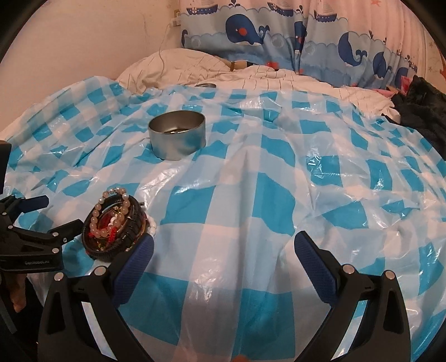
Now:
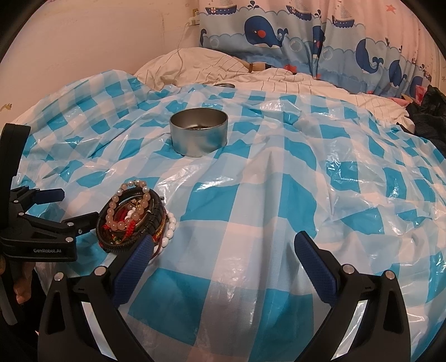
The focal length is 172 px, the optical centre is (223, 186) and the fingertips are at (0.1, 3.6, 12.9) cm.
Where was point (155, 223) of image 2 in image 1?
[135, 228]
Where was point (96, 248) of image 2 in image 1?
[83, 256]
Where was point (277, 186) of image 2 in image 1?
[252, 186]
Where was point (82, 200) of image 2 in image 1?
[69, 209]
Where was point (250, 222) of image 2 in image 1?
[226, 223]
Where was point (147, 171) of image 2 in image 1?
[129, 177]
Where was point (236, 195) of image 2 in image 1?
[213, 196]
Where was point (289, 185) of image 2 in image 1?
[264, 184]
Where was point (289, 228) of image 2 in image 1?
[265, 228]
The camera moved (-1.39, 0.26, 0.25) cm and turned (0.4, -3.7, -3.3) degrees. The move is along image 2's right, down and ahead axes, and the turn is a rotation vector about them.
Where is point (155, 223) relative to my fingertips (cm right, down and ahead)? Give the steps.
Match in image 1: (135, 228)
Lens distortion: too large to triangulate
Depth by eye ≈ 14.9 cm
Right of the camera ≈ -6.4 cm
Down from the camera ≈ 3.4 cm
From the fingertips = (right, down, depth) − fingertips = (-6.4, 3.4, 14.9) − (0.1, 3.6, 12.9) = (-6.5, -0.2, 2.0) cm
Between the fingers? no
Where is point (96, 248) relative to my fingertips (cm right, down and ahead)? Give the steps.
Match in image 1: (83, 256)
Lens distortion: too large to triangulate
Depth by eye ≈ 13.9 cm
Right of the camera ≈ -13.7 cm
Down from the camera ≈ 6.7 cm
From the fingertips = (right, down, depth) − fingertips = (-13.7, 6.7, 13.9) − (0.1, 3.6, 12.9) = (-13.8, 3.1, 1.0) cm
Between the fingers? no
